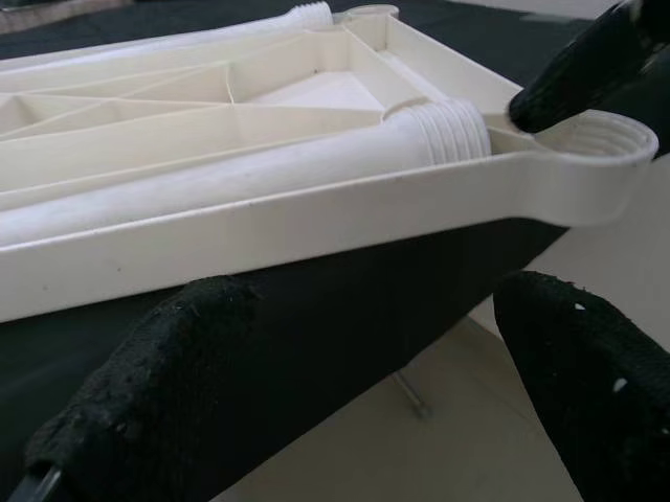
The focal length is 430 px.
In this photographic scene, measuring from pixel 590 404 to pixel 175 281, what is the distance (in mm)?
157

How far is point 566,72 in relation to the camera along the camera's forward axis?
17.7 centimetres

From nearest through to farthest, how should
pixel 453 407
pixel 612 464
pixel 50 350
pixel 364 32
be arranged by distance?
pixel 612 464 → pixel 50 350 → pixel 364 32 → pixel 453 407

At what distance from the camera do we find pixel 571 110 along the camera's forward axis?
18.6 cm

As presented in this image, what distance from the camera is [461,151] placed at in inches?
7.68

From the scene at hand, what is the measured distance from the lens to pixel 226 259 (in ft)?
0.589

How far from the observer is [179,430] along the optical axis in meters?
0.067

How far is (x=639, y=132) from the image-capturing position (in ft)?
0.613

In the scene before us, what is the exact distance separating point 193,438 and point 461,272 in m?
0.176

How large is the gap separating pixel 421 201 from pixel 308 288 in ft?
0.203

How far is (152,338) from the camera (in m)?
0.069

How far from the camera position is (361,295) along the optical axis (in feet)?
0.656

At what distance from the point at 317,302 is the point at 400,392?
0.722 metres

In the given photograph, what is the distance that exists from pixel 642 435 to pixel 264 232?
14.2 cm

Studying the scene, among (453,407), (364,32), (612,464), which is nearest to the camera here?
(612,464)

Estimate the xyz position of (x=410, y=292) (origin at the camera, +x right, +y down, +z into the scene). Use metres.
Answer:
(0.037, 0.020, 0.213)

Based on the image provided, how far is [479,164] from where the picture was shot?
17.2cm

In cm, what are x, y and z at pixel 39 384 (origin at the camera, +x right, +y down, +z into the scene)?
(-11.1, 4.9, 15.8)

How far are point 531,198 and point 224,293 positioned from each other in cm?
14.7

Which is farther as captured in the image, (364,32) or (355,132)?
(364,32)

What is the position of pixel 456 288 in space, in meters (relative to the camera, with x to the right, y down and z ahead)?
(0.063, 0.019, 0.226)

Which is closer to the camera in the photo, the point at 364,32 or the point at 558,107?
the point at 558,107

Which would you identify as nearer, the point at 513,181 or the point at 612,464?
the point at 612,464
